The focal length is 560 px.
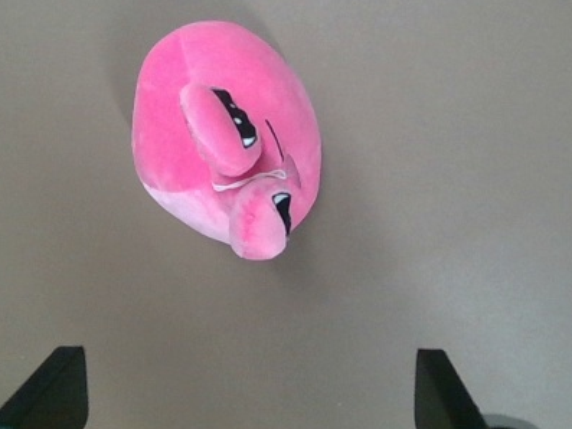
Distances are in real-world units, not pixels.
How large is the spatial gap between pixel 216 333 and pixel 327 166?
0.207 metres

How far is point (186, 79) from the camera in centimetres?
38.5

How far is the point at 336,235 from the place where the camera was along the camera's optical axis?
1.772 ft

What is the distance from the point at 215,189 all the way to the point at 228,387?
29.4cm

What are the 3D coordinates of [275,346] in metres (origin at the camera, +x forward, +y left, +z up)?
(0.580, 0.010, -0.133)

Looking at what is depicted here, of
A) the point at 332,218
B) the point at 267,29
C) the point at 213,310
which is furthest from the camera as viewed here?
the point at 213,310

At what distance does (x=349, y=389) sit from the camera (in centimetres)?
59.2

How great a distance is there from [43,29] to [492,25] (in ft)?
1.304

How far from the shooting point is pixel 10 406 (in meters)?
0.123

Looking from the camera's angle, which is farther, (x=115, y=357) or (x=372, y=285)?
(x=115, y=357)

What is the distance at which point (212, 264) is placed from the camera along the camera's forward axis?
0.555 metres

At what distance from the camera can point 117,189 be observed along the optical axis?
534 mm

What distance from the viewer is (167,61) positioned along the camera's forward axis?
0.404 meters

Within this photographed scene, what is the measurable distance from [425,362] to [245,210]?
22.5cm

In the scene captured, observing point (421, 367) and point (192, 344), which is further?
point (192, 344)

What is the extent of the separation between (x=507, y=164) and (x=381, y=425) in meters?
0.302

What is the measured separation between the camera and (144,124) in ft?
1.334

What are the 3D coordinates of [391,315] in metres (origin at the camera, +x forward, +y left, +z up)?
(0.564, -0.105, -0.100)

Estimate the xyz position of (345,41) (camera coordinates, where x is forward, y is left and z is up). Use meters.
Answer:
(0.482, -0.052, 0.153)

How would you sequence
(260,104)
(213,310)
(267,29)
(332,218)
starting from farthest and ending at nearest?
1. (213,310)
2. (332,218)
3. (267,29)
4. (260,104)

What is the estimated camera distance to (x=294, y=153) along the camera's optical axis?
0.409m

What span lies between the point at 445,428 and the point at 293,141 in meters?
0.303

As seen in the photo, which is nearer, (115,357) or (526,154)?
(526,154)
